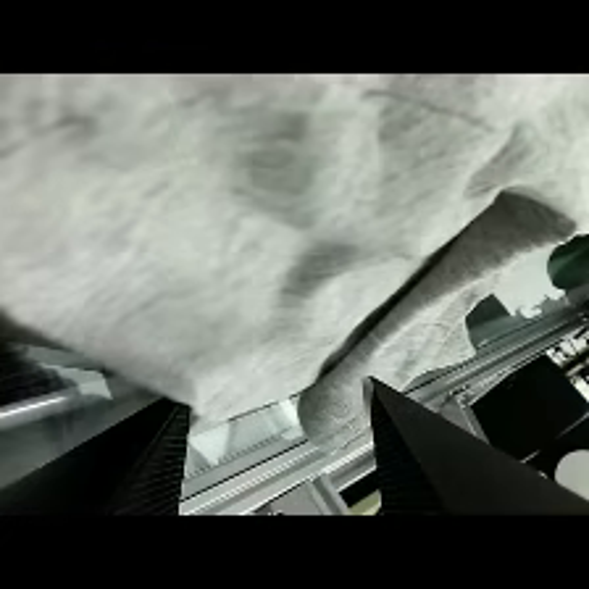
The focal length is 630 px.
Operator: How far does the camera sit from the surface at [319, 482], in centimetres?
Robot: 37 cm
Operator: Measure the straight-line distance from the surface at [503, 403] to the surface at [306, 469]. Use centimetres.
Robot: 34 cm
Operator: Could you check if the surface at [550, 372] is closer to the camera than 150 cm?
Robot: yes
